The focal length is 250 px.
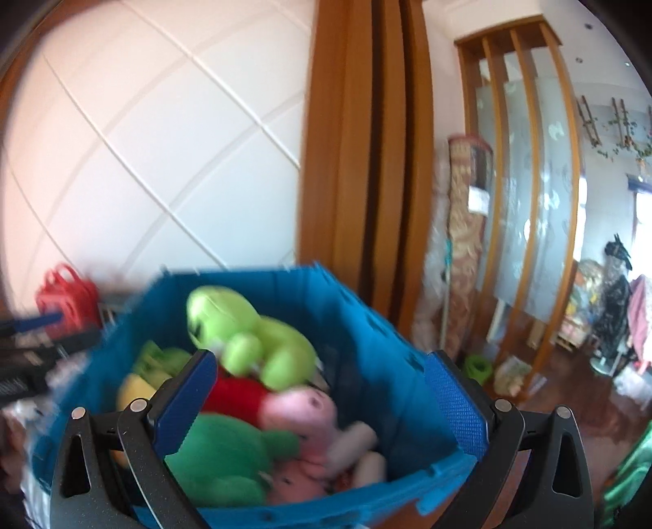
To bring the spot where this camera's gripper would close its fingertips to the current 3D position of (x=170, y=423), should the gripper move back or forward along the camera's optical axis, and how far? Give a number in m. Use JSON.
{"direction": "back", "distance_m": 0.068}

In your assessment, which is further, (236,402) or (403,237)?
(403,237)

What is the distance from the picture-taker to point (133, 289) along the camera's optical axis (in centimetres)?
69.1

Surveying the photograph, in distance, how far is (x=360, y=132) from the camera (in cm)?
67.7

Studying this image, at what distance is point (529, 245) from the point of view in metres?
0.80

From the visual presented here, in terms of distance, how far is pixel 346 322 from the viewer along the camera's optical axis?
0.43m

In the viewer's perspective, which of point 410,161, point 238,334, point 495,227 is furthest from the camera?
point 495,227

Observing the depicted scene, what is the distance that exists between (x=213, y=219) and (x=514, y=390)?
1423 millimetres

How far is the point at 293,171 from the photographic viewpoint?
78.7 centimetres

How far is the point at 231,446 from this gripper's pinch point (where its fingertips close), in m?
0.13

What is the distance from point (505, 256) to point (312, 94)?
1.08 m

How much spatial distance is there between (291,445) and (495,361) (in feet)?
3.85

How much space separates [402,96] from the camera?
67.1cm

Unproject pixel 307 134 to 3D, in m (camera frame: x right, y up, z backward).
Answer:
(-0.043, 0.428, -0.663)

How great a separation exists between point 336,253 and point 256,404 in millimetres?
596

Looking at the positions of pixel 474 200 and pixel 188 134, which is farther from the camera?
pixel 474 200

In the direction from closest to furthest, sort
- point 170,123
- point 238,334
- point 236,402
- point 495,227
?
point 236,402
point 238,334
point 170,123
point 495,227

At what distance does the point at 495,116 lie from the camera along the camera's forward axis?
82.3 cm

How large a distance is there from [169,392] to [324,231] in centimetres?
73.2

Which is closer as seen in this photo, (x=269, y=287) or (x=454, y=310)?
(x=269, y=287)

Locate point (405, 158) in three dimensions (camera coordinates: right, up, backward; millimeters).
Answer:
(297, 427, -787)

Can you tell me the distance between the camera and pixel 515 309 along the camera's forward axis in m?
0.87

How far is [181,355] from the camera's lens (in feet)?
1.24

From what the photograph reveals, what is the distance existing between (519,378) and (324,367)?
0.97 metres

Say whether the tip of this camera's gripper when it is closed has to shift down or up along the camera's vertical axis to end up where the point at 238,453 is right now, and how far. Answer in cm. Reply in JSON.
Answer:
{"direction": "down", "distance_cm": 10.7}

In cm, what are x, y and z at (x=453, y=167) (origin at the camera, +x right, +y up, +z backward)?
(53.9, 45.3, -86.0)

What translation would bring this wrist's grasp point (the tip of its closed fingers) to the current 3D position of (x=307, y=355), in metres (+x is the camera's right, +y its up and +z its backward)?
(-0.022, -0.068, -0.196)
